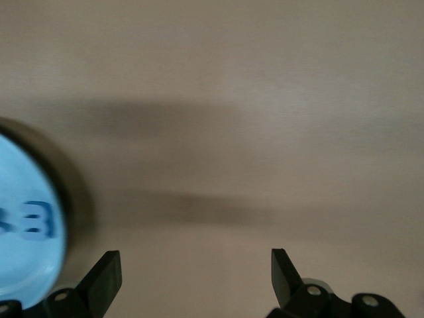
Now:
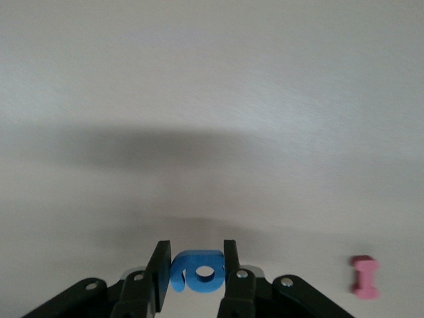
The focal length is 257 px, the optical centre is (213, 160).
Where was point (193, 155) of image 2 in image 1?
[410, 197]
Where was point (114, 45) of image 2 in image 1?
[351, 112]
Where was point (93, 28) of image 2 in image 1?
[333, 99]
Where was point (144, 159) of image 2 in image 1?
[368, 203]
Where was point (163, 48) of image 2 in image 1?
[393, 113]
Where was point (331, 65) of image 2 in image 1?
out of view
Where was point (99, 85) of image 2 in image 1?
[334, 145]
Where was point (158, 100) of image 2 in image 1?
[384, 155]
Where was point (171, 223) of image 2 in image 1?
[386, 251]
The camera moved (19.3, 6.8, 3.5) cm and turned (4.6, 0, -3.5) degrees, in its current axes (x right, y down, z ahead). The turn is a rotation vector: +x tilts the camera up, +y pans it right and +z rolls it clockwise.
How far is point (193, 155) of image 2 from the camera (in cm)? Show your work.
Match in image 1: (410, 197)
Lens distortion: small
Without the rotation = (410, 197) rotated by (-4.6, 0, 3.5) degrees = (410, 231)
Shift in x = 410 - 193 = 217 px
Pixels from centre = 410 - 213 = 197 px
Depth = (focal length * move right - pixels from centre * move ahead) / shift = (257 * 19.3 - 197 * 3.5) / 217 = (4960.1 - 689.5) / 217 = 4270.6 / 217 = 19.7 cm
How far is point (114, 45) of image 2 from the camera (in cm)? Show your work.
Match in image 1: (351, 112)
Lens distortion: small
Without the rotation = (351, 112) rotated by (-4.6, 0, 3.5) degrees = (352, 141)
Shift in x = 352 - 114 = 238 px
Pixels from centre = 352 - 213 = 139 px
Depth = (focal length * move right - pixels from centre * move ahead) / shift = (257 * 19.3 - 139 * 3.5) / 238 = (4960.1 - 486.5) / 238 = 4473.6 / 238 = 18.8 cm
